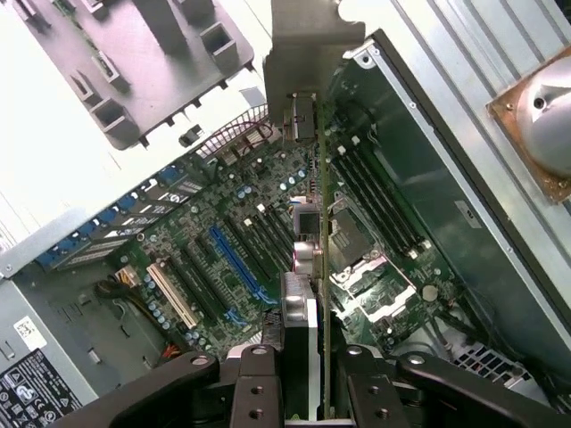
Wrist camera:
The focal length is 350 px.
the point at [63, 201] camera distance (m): 0.43
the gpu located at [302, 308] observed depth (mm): 123
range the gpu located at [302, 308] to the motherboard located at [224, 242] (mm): 292
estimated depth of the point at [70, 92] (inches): 17
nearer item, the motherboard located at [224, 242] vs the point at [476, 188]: point at [476, 188]
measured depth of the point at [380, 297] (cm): 42
